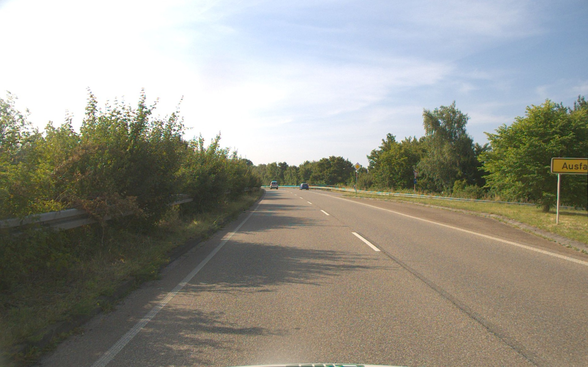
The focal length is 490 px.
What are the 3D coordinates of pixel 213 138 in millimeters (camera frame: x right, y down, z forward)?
(-3429, -1609, 19884)

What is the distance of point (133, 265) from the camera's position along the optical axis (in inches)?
302

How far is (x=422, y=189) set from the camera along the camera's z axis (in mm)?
61912

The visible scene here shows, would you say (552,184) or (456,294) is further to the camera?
(552,184)

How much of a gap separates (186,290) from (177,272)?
1.40 metres

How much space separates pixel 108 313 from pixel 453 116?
56.2 metres

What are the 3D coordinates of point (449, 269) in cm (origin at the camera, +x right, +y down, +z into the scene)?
(266, 150, 876)

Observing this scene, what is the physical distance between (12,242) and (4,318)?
1368mm

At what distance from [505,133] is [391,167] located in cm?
3724

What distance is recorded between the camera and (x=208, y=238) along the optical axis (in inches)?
512

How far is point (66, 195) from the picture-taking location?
7751mm

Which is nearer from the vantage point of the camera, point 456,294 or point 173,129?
point 456,294

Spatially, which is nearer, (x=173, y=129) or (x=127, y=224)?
(x=127, y=224)

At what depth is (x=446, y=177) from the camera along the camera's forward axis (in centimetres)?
5787

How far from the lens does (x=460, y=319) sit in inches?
217

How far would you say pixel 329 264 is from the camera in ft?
29.8

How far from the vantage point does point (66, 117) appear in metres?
9.96

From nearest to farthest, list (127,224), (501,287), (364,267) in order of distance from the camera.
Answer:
(501,287), (364,267), (127,224)

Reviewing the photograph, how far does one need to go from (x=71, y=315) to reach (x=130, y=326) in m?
0.58

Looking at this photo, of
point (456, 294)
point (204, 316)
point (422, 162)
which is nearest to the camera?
point (204, 316)

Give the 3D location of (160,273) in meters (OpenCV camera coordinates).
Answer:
(-2.26, 1.45, 8.03)

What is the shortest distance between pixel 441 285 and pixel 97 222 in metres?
5.85

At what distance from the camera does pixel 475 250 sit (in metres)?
11.0
